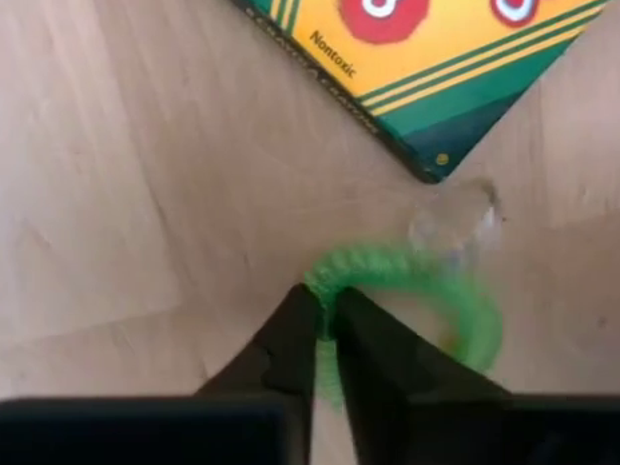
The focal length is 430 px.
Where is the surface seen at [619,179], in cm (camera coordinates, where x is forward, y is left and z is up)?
(10.6, -7.3, 1.2)

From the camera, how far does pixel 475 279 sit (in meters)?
0.107

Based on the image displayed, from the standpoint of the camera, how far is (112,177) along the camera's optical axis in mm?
87

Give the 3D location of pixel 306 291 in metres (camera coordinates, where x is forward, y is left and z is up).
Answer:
(0.100, 0.001, -0.014)

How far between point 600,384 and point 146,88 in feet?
0.451

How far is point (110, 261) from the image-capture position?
9.1 cm

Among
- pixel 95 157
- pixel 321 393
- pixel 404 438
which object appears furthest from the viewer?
pixel 321 393

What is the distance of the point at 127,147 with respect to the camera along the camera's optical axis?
0.085 m

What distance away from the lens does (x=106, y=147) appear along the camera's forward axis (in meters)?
0.085

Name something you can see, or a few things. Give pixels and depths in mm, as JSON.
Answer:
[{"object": "crayon box", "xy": [436, 54], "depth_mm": 81}]

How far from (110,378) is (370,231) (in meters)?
0.069

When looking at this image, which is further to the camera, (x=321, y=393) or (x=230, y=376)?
(x=321, y=393)

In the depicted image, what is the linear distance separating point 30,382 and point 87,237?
0.038 metres

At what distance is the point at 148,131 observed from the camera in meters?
0.085

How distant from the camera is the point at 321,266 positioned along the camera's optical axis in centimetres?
9.9

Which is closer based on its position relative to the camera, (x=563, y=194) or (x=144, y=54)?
(x=144, y=54)

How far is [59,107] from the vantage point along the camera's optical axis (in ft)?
0.267

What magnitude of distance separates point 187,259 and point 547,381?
0.328ft
